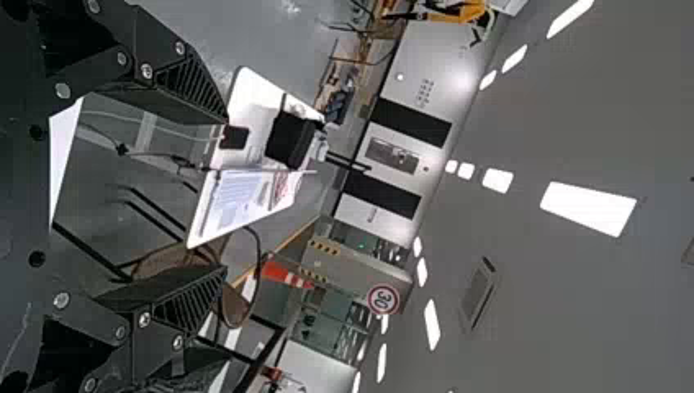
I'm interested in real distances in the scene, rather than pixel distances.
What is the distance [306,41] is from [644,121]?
281.0 cm

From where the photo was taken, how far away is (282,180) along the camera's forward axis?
181.7 centimetres

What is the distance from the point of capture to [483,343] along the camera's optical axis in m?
3.476

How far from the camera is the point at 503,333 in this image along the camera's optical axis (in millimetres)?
3179

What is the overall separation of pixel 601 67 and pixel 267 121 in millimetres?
3402

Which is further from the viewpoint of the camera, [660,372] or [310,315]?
[310,315]

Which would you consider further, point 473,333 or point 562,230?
point 473,333

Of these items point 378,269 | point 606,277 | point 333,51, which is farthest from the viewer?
point 378,269

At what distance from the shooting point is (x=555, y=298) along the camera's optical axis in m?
2.630

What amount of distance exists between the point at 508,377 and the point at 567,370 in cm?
71.5

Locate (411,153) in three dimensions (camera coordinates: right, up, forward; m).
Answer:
(1.644, 1.071, 9.137)

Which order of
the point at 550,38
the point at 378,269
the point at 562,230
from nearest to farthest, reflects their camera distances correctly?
the point at 562,230 → the point at 550,38 → the point at 378,269

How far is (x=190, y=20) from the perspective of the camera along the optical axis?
181.9cm

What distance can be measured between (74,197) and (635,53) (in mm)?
3937

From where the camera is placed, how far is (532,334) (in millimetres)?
2729

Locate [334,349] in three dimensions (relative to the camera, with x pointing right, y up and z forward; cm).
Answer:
(-39.7, -472.0, 1074.7)

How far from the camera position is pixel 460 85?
875.1cm

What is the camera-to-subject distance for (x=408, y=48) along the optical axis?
881.4 centimetres

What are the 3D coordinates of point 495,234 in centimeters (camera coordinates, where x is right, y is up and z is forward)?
(177.2, -48.6, 425.1)

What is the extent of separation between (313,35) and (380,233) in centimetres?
666.5

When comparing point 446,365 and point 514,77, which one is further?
point 514,77

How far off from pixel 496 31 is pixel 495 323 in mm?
7582

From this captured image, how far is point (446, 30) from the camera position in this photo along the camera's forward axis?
28.388 ft
